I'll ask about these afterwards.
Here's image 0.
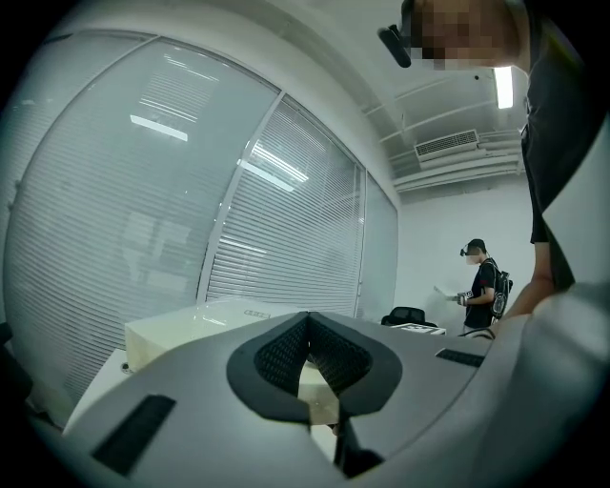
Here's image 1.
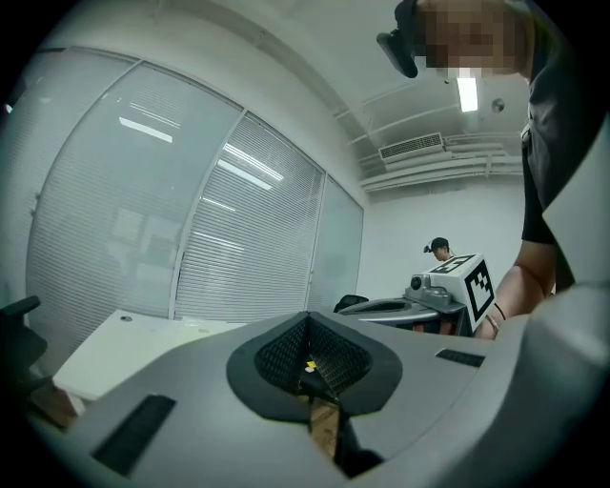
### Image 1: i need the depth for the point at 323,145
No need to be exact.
It's about 62 inches away.

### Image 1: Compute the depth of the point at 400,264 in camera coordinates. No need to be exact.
Close to 71 inches.

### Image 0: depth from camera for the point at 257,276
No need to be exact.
Somewhere near 24 inches.

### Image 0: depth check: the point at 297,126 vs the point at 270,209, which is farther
Farther: the point at 297,126

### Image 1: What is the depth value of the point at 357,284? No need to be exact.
80 inches from the camera.

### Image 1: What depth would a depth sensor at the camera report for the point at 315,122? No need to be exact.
The point at 315,122 sits about 58 inches away.

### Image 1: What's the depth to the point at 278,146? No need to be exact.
45 inches from the camera.

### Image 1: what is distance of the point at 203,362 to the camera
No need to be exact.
Depth: 2 inches.

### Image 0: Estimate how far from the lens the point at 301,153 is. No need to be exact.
Around 32 inches.

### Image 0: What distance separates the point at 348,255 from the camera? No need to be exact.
41 inches from the camera.

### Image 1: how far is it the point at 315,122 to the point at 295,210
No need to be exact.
About 49 inches apart.

